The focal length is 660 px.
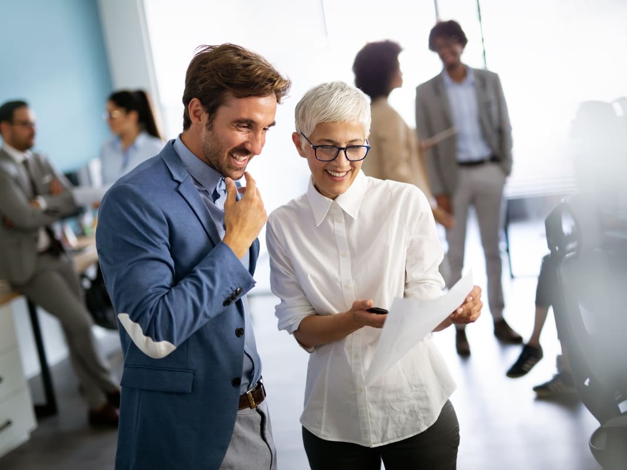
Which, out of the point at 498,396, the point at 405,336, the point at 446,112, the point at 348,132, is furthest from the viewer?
the point at 446,112

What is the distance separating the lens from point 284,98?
1524 mm

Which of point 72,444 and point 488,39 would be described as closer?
point 72,444

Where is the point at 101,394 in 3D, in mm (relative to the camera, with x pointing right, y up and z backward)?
(-1237, -931, -3857)

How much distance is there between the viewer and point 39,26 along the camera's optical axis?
4.97 metres

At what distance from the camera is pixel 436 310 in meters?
1.25

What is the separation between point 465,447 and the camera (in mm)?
2983

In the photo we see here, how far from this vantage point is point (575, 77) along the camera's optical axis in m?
4.21

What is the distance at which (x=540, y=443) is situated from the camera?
2.92 meters

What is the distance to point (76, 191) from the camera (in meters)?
3.84

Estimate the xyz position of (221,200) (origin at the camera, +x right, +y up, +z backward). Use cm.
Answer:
(-21, 8, -152)

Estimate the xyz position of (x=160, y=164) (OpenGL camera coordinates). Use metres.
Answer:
(-0.32, 0.15, -1.40)

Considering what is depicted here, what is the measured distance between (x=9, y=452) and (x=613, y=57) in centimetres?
406

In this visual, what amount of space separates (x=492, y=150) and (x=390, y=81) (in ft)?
3.07

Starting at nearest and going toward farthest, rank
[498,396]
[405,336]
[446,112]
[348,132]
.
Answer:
[405,336] → [348,132] → [498,396] → [446,112]

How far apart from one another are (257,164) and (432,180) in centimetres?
178

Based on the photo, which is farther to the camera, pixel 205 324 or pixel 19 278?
pixel 19 278

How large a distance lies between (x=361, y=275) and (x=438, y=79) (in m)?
2.87

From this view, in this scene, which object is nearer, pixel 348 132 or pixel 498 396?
pixel 348 132

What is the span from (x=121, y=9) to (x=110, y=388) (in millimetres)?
3310

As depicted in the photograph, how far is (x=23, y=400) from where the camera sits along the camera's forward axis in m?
3.69

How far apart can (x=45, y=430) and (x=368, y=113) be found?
10.3 feet

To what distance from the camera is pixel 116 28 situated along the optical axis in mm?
5640
